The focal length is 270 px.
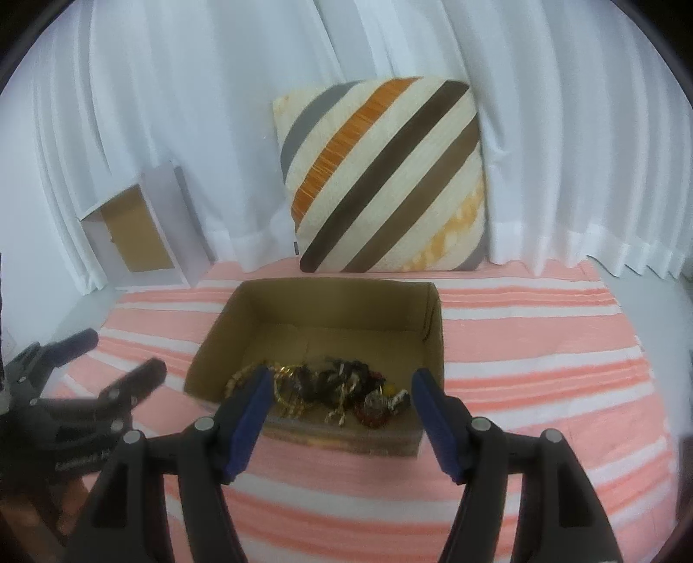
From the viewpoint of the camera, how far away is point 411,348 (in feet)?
1.19

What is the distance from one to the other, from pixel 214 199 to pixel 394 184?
417 mm

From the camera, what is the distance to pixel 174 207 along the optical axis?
508 mm

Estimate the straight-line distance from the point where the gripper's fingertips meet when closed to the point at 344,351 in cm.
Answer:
25.2

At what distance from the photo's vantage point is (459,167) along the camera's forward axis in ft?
1.26

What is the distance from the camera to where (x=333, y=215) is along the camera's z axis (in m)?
0.46

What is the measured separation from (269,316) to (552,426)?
0.45 m

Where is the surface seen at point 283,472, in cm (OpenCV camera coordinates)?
(-6.7, 19.8, 25.0)

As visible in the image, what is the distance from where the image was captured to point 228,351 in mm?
357

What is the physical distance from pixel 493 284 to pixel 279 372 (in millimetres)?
399

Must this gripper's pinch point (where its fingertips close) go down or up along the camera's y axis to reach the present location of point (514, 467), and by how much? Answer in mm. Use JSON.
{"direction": "down", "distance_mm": 19}

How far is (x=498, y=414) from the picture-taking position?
0.26m

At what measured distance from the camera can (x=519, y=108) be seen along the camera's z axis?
288mm

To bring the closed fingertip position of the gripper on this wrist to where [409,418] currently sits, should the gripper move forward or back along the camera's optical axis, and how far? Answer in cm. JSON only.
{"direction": "forward", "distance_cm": 15.5}

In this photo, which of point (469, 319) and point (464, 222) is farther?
point (464, 222)

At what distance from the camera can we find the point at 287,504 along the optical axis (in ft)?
0.72

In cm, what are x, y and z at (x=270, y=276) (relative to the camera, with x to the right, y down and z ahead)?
(-15.6, -4.9, 57.0)

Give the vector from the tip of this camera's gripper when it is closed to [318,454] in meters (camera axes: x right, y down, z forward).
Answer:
(-0.028, 0.141, 0.135)

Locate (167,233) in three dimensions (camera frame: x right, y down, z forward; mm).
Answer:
(-397, -149, 499)

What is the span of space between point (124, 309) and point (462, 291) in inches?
33.97

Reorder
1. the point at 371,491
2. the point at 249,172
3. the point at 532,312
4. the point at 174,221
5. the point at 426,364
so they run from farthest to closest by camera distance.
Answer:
the point at 174,221, the point at 249,172, the point at 532,312, the point at 426,364, the point at 371,491

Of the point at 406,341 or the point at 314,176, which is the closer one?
the point at 406,341

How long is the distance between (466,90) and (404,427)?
547 millimetres

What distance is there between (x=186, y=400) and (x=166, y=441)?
349 millimetres

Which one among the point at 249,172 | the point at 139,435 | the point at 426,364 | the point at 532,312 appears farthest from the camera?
the point at 249,172

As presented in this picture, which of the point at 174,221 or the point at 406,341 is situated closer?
the point at 406,341

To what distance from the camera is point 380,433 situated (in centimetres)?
20.2
